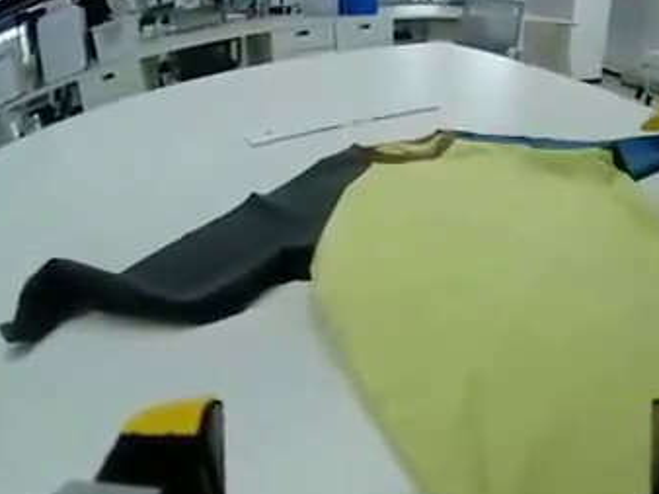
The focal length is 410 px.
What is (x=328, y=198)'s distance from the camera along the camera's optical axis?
389 mm

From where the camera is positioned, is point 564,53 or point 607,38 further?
point 607,38

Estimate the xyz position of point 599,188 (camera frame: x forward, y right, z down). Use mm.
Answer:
(357, 277, -61)

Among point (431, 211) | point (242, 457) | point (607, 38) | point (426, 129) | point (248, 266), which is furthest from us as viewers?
point (607, 38)

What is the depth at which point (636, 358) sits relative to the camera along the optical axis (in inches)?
7.64

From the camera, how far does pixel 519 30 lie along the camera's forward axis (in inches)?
90.44

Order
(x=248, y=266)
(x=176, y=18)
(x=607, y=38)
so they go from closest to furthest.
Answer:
(x=248, y=266), (x=176, y=18), (x=607, y=38)

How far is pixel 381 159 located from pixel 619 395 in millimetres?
339

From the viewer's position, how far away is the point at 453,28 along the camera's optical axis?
270.4cm

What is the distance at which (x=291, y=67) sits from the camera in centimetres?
97.1

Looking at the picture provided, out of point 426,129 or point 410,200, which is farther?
point 426,129

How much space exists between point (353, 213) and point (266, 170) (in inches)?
6.11

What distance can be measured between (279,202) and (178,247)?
0.107 metres

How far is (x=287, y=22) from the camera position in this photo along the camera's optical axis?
2.243m

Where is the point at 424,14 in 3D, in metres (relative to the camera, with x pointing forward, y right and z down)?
(2.538, 0.593, -1.654)

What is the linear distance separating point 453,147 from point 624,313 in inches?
11.27

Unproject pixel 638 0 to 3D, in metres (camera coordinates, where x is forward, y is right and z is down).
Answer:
(3.185, 3.467, -2.997)

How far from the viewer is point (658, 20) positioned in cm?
305.5

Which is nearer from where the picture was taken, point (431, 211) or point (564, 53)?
point (431, 211)

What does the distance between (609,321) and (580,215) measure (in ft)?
0.445

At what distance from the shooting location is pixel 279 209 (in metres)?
0.381

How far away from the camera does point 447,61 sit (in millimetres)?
919

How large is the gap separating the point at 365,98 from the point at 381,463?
0.606 metres
